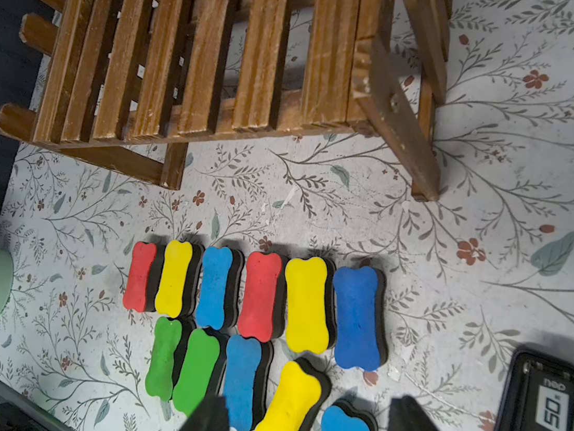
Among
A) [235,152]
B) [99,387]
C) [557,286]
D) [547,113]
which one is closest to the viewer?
[557,286]

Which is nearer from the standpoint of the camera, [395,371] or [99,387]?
[395,371]

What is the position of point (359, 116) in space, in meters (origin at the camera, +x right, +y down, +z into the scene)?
(0.031, -0.039, 0.147)

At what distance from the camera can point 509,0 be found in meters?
0.267

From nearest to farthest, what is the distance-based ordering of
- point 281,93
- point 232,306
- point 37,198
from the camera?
point 281,93
point 232,306
point 37,198

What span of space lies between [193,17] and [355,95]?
16.0 cm

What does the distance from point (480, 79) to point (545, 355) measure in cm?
19.2

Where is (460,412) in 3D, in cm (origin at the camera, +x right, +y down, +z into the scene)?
(12.0, 12.6, 23.4)

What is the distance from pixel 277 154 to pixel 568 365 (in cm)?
27.9

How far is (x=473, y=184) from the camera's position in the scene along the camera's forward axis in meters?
0.256

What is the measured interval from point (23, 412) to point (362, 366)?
489 mm

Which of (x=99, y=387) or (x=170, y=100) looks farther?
(x=99, y=387)

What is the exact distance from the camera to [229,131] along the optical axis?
194 millimetres

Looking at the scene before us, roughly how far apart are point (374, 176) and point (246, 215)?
0.138 metres

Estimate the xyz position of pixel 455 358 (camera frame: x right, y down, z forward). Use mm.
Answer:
(120, 95, 242)

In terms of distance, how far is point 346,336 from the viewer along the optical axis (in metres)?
0.266

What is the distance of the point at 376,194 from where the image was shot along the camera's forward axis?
0.969 ft

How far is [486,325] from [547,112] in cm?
14.9

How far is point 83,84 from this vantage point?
27.3 cm

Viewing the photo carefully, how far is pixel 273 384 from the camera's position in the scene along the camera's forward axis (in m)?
0.313

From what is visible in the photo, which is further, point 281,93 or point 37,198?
point 37,198

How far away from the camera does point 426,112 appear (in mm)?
263

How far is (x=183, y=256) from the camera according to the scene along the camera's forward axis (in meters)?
0.373
